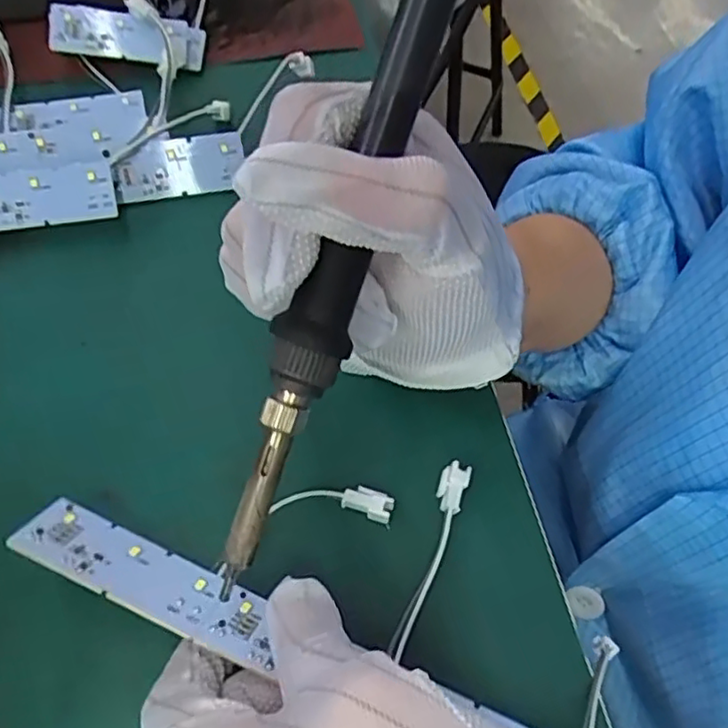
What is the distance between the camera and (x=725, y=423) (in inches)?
8.76

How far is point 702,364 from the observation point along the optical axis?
234mm

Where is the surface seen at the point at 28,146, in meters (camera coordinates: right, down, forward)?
(-0.152, -0.097, 0.313)

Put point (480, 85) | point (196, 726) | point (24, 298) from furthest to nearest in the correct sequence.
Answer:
point (480, 85) → point (24, 298) → point (196, 726)

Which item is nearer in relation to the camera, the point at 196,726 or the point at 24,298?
the point at 196,726

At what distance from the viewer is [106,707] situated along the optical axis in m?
0.211

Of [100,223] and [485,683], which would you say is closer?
[485,683]

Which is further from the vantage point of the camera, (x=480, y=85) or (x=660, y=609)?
(x=480, y=85)

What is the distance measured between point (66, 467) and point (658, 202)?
10.43 inches

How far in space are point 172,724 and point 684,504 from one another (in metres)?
0.187

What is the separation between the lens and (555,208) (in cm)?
30.4

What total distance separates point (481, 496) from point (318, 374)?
0.101 m

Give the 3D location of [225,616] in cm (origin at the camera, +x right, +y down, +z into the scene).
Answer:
(-4.3, 7.9, 19.7)

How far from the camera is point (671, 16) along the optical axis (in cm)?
169.5

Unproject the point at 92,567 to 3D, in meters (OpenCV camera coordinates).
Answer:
(-0.085, 0.064, 0.199)

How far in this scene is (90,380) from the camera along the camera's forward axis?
276 mm

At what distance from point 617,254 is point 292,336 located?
0.183 m

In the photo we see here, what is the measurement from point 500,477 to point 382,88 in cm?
14.5

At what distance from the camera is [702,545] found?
0.762 ft

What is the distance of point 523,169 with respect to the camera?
35.2 centimetres

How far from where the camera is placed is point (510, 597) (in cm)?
23.2

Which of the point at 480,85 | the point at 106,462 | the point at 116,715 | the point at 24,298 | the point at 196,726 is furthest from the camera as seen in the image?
the point at 480,85

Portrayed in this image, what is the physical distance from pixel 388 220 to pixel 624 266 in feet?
0.564
